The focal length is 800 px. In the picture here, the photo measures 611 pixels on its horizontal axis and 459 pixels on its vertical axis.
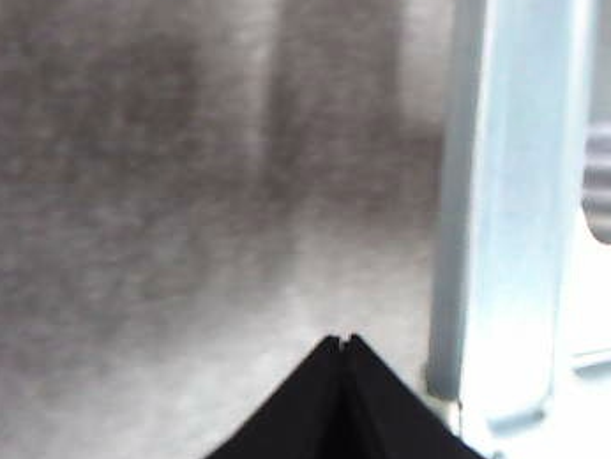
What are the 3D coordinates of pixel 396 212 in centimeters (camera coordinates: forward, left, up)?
(17.9, -2.0, 0.4)

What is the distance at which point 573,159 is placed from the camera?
6.34 inches

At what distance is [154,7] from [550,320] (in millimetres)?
93

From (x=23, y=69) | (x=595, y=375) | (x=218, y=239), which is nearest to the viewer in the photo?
(x=23, y=69)

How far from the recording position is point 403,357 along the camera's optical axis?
0.187m

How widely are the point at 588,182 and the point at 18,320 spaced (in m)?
0.164

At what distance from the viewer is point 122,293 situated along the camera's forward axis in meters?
0.134

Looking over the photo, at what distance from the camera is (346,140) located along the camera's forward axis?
6.51 inches

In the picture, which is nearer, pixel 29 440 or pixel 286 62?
pixel 29 440

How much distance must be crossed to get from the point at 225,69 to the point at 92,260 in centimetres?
4.1

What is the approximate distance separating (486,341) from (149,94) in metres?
0.071

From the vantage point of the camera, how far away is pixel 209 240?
14.5 centimetres

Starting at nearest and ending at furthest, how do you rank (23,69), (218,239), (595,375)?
(23,69) → (218,239) → (595,375)

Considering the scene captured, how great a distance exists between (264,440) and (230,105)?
0.068m

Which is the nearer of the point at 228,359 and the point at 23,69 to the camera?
the point at 23,69

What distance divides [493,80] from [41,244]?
0.266 ft

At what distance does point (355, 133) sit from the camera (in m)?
0.167

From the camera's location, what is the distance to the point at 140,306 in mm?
137

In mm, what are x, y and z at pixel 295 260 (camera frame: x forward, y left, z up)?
(160, 2, -6)

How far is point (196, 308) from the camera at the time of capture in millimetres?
145

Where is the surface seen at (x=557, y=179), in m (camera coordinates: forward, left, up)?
(0.156, -0.050, 0.010)

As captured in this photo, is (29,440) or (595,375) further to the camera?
(595,375)

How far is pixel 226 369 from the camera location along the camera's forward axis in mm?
151
